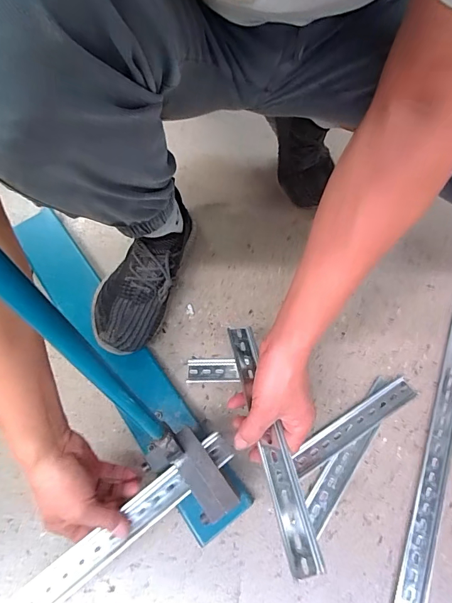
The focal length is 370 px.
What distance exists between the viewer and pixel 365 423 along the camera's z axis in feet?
1.73

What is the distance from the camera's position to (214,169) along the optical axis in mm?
738

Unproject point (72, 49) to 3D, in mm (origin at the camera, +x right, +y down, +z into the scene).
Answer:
(-73, -120, 177)

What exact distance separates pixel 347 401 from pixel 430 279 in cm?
26.2

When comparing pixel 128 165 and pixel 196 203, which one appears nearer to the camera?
pixel 128 165

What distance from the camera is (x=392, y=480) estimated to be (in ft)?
1.65

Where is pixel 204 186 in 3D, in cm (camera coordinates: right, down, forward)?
(-4.1, -22.3, 72.1)

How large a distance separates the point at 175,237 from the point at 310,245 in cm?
24.5

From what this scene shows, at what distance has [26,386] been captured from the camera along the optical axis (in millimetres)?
367

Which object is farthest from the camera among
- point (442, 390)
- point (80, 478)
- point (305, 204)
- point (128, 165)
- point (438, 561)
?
point (305, 204)

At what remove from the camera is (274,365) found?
38.5 centimetres

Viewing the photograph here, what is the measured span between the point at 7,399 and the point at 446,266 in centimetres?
67.2

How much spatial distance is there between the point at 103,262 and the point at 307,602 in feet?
1.86

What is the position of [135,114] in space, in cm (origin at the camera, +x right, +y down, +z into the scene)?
(-5.9, -12.1, 24.2)

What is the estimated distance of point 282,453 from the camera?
411 millimetres

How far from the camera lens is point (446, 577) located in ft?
1.50

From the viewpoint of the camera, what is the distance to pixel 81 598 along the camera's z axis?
46.0cm

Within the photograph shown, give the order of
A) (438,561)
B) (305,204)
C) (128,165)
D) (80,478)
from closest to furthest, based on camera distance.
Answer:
(128,165), (80,478), (438,561), (305,204)

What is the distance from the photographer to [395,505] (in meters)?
0.49

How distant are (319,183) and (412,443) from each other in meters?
0.45

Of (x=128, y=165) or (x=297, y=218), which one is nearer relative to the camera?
(x=128, y=165)

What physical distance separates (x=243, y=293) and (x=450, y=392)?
34.4cm

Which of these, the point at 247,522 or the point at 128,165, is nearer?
the point at 128,165
